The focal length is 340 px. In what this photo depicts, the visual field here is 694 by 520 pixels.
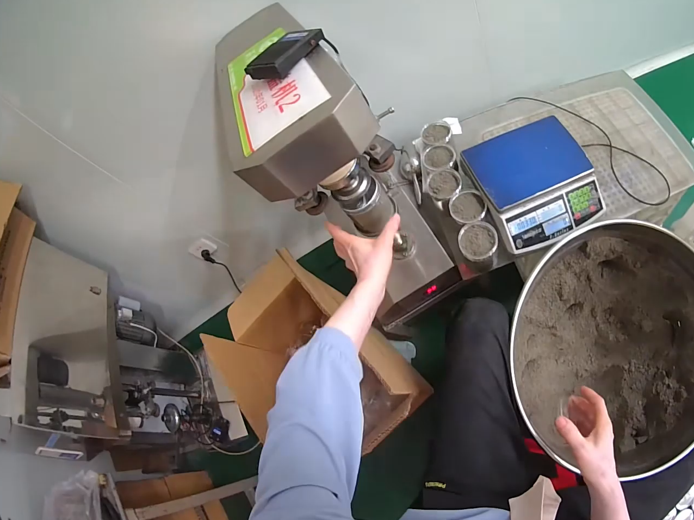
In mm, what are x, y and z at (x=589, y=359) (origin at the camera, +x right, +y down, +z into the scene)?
(610, 254, 665)

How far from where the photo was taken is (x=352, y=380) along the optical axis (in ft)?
1.43

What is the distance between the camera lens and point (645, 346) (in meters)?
0.53

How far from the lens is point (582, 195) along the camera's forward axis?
2.012 ft

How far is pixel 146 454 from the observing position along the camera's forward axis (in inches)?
49.39

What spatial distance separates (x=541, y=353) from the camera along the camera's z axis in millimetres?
718

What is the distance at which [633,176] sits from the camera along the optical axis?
2.104ft

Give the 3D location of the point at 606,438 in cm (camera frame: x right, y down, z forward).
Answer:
(34.5, 24.5, 30.6)

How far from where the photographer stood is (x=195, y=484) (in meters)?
1.22

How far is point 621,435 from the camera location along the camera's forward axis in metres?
0.53

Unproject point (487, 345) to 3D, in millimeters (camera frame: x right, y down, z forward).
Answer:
(232, 144, 514)

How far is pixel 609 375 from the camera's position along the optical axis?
61.3 cm
